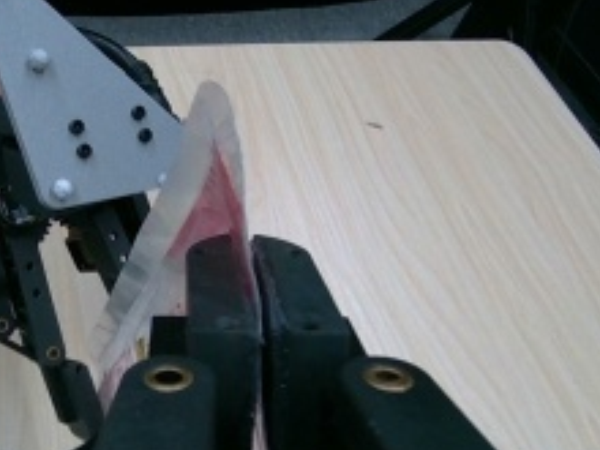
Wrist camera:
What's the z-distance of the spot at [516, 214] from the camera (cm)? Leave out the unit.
52.3
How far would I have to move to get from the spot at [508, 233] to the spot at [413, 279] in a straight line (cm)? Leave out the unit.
10.4
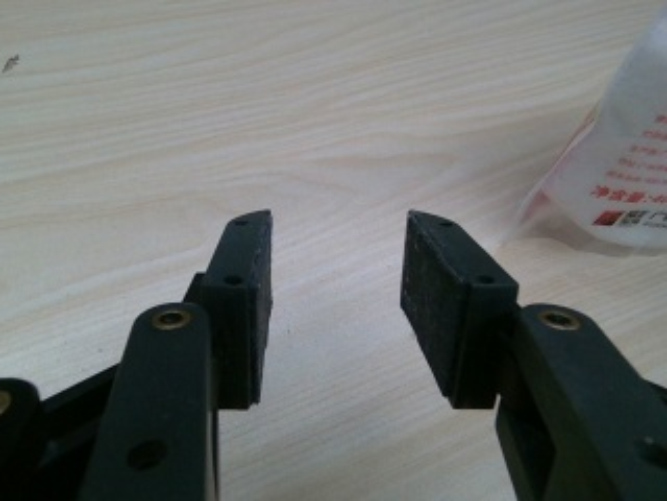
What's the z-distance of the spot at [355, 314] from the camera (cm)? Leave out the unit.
16.5
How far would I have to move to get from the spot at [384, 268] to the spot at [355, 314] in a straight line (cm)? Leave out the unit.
2.4
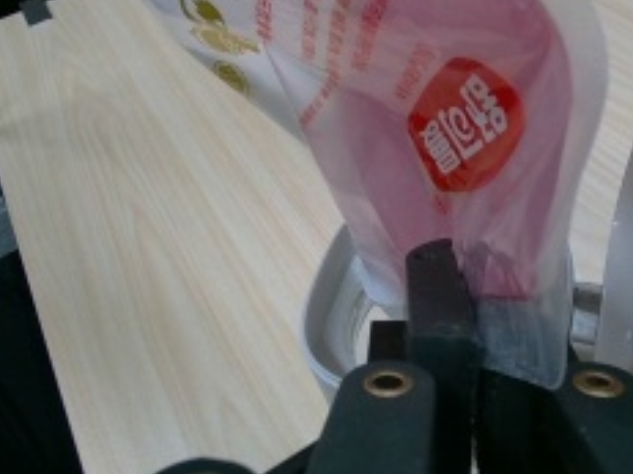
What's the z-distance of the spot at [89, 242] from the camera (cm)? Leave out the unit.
36.5
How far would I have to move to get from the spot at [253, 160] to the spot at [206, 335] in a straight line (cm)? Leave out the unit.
12.1
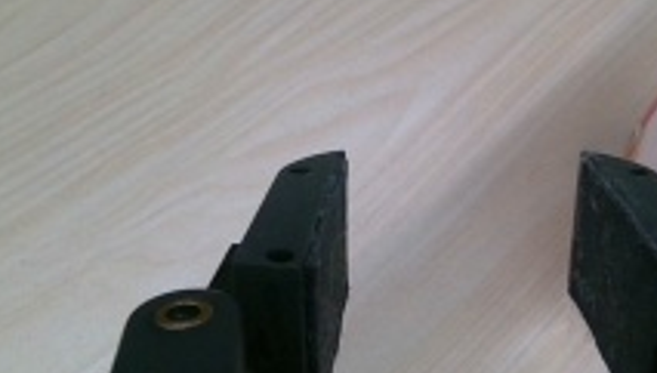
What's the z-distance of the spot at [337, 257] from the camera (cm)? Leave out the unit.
10.4
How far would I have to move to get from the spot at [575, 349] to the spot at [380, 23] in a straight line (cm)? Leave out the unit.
15.4
